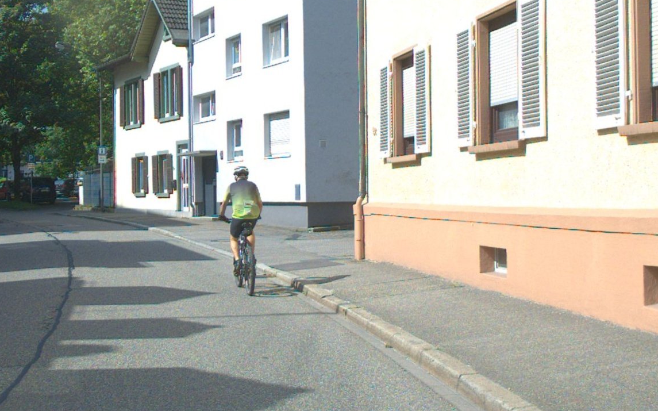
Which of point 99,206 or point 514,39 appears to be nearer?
point 514,39

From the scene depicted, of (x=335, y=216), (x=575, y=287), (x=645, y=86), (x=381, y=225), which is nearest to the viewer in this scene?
(x=645, y=86)

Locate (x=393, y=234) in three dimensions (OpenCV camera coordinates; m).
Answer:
(1.05, 0.45, 15.21)

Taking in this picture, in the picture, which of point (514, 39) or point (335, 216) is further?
point (335, 216)

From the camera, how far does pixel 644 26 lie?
8488 mm

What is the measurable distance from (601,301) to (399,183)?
643 centimetres

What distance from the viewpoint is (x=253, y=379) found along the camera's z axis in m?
7.42

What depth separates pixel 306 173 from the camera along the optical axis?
27.8 metres

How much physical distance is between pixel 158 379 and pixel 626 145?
15.5 feet

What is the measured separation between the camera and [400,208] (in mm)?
14827

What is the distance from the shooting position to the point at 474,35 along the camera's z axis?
1200 cm

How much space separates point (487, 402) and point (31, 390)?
132 inches

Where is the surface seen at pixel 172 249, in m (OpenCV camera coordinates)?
(-3.72, 1.00, 21.86)

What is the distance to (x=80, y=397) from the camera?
673 cm

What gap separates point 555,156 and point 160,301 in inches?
214

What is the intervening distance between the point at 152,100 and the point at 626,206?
32.7 meters

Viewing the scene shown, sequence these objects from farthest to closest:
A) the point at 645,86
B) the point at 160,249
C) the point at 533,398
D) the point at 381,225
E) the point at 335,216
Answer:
1. the point at 335,216
2. the point at 160,249
3. the point at 381,225
4. the point at 645,86
5. the point at 533,398

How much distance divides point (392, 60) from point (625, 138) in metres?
7.05

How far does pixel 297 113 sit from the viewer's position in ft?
92.2

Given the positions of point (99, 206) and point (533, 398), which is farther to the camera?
point (99, 206)

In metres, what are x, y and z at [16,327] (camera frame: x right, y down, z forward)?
(-3.42, 1.28, 9.98)

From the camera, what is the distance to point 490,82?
11.9 meters

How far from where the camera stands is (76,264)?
58.0 feet
